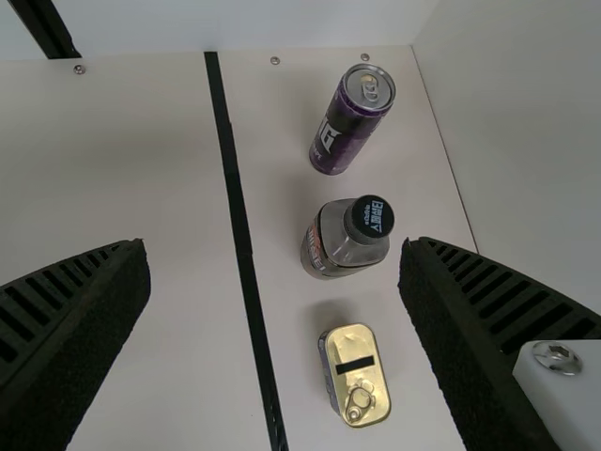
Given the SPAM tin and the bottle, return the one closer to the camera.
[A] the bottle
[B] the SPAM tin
A
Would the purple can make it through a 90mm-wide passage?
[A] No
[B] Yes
B
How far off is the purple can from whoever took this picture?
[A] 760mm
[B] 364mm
B
